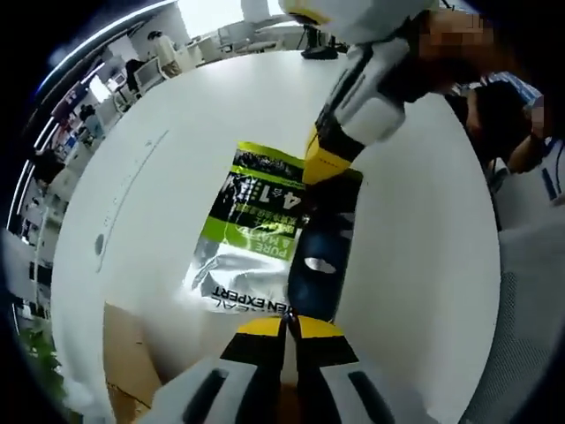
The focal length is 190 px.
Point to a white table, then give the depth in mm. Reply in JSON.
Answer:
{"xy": [415, 212], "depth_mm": 155}

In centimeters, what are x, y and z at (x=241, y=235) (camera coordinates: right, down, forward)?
(-4.2, 0.4, 15.2)

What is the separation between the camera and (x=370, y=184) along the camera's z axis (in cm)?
17.1

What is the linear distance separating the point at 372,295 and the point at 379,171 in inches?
4.93

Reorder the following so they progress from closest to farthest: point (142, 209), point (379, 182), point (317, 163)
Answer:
1. point (317, 163)
2. point (379, 182)
3. point (142, 209)

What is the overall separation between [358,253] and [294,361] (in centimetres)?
10.4

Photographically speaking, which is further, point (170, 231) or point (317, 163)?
point (170, 231)

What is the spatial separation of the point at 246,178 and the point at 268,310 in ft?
0.374

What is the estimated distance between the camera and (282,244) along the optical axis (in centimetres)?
15.0

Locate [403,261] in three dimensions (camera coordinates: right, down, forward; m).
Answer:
(0.097, 0.027, 0.140)

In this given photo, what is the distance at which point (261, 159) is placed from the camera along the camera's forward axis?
160mm

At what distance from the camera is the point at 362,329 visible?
0.126m

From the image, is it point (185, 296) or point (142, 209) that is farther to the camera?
point (142, 209)

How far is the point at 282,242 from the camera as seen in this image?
5.92 inches

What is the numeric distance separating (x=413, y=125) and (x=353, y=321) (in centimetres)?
27.6

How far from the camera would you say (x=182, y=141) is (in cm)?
23.5

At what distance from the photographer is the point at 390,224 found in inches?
6.04

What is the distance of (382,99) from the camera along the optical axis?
0.065 metres
